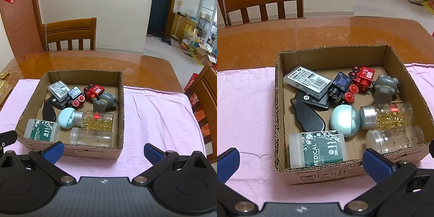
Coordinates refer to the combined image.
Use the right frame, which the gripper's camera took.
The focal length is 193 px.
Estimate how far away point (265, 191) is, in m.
0.282
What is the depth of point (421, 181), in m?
0.078
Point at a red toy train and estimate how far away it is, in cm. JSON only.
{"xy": [363, 77], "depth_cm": 36.4}
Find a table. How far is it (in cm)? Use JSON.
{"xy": [251, 40], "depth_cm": 53.6}
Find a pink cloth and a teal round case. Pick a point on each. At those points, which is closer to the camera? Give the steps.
Pink cloth: pixel (236, 106), depth ≈ 38.8 cm
Teal round case: pixel (344, 120), depth ≈ 30.7 cm
Compare the depths: 30.7 < 38.8
Closer to the camera: teal round case
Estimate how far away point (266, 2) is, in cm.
75.0
